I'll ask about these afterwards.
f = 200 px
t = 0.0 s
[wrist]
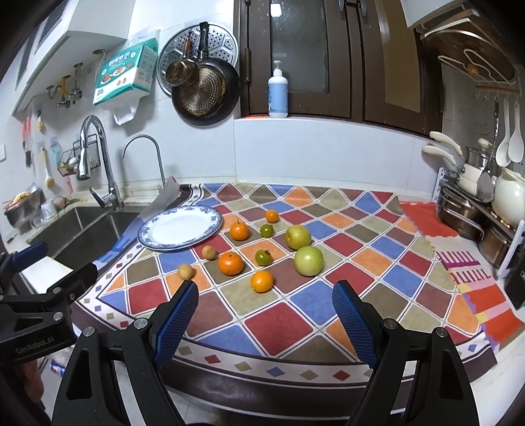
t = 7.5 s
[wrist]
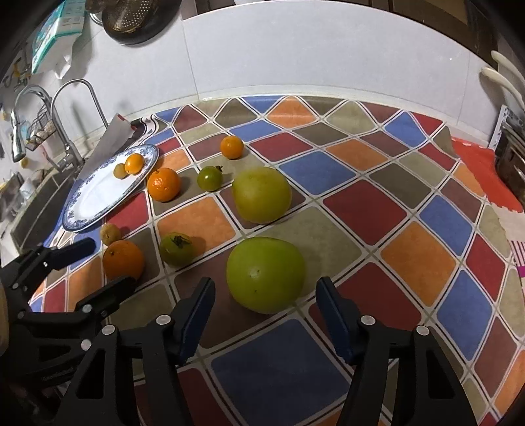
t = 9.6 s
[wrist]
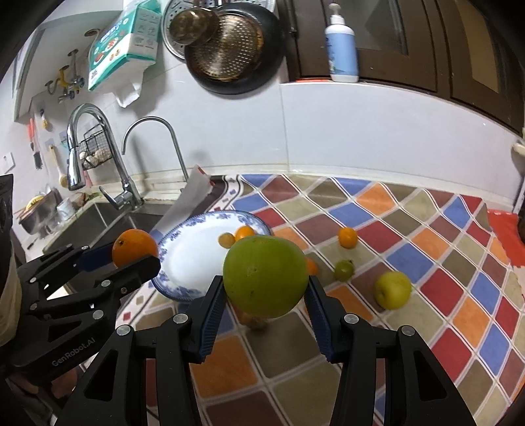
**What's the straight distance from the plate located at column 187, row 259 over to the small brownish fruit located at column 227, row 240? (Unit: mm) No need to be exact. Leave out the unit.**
79

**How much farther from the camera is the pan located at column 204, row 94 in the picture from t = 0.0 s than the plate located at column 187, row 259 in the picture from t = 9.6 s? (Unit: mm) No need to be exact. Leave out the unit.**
149

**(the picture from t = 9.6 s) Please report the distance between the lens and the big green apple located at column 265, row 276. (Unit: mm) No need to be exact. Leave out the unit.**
99

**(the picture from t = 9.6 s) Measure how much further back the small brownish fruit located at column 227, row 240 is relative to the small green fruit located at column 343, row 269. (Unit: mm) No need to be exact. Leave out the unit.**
76

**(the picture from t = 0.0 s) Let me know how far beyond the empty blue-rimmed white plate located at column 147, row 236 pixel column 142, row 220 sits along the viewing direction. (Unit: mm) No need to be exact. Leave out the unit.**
80

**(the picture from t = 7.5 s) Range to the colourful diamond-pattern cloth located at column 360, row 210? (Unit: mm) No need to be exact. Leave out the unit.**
182

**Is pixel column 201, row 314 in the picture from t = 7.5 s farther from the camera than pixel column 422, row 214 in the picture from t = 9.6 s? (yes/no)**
No

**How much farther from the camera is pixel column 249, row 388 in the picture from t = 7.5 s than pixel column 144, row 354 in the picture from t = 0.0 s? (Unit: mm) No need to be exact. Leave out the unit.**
46

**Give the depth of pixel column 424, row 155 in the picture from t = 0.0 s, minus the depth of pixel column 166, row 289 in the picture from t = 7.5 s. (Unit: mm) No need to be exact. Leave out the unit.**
356

